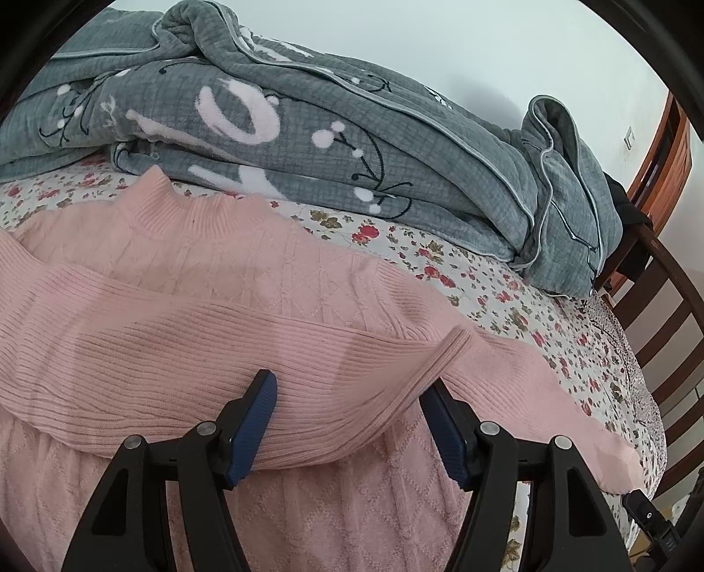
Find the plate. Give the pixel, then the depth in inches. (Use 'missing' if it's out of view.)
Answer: missing
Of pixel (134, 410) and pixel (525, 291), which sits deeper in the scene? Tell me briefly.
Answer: Pixel (525, 291).
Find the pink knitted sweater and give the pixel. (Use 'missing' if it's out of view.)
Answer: (247, 268)
